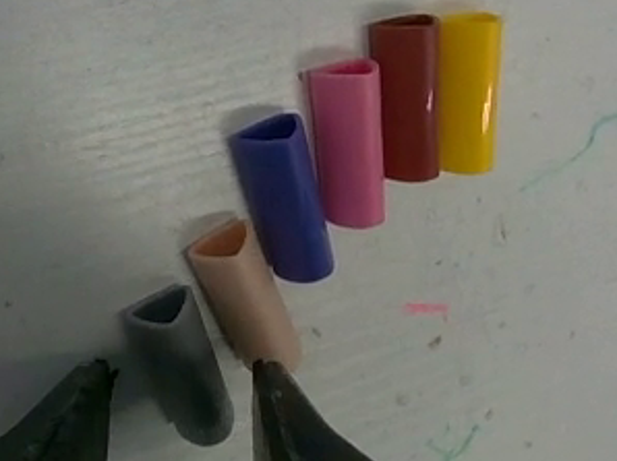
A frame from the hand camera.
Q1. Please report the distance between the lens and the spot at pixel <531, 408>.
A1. approximately 21.5 cm

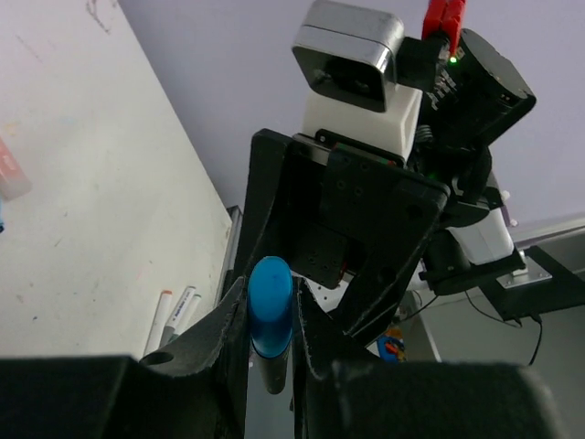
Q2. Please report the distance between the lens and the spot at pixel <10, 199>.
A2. approximately 29.4 cm

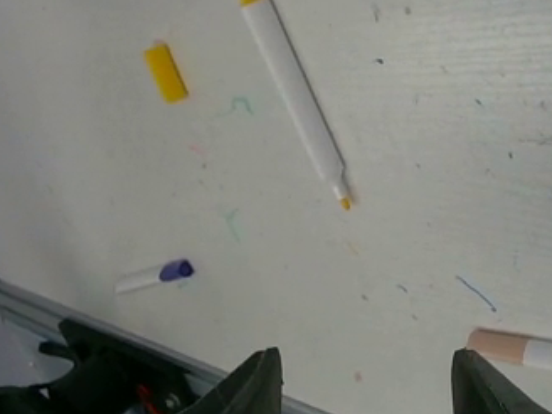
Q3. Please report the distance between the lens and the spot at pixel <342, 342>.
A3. approximately 40.0 cm

